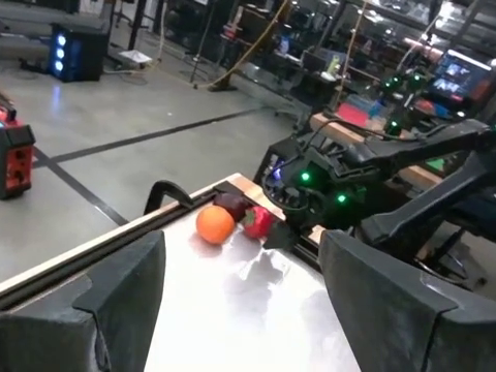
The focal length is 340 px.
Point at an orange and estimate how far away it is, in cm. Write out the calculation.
Pixel: (214, 223)
Endpoints: (201, 210), (227, 237)
Size in the image = √((227 − 201)² + (237 − 210)²) = 37 px
Real size ≈ 7.3 cm
Depth = focal length × real size ÷ size in the image = 340 × 7.3 ÷ 37 = 67.1 cm
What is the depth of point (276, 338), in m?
0.536
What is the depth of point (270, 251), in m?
0.721
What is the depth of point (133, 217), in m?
1.972
